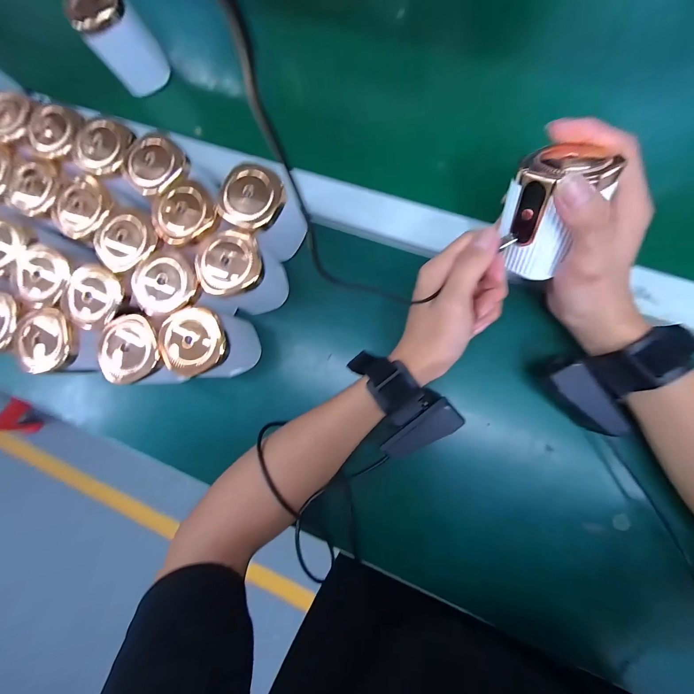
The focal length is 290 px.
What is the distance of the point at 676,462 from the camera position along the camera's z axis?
230 millimetres

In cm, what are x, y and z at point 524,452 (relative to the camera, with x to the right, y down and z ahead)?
(17.9, 10.6, 29.6)

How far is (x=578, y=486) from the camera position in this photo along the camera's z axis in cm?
27.1

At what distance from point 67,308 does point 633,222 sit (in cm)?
44.4

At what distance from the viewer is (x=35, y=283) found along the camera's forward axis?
28.2 cm

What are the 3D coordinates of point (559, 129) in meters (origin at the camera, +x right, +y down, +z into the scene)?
(0.144, -0.147, 0.199)

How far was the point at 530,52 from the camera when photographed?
1.469ft

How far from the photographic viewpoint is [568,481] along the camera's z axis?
0.905 feet

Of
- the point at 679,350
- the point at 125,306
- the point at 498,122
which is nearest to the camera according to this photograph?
the point at 679,350

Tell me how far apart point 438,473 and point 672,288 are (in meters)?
0.275

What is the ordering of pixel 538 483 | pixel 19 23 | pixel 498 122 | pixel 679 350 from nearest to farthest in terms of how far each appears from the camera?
1. pixel 679 350
2. pixel 538 483
3. pixel 498 122
4. pixel 19 23

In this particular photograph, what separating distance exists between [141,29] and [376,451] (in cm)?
51.0

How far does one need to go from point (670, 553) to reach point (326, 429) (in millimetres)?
290

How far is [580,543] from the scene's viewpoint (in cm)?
26.6

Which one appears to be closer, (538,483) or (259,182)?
(259,182)

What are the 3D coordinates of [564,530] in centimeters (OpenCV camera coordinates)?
(20.2, 17.1, 27.4)

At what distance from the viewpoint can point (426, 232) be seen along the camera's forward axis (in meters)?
0.289

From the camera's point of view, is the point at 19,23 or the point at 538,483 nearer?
the point at 538,483

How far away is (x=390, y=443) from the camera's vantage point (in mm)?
250

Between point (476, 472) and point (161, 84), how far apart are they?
0.584m

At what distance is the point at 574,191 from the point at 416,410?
0.177 meters

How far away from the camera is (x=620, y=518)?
252mm
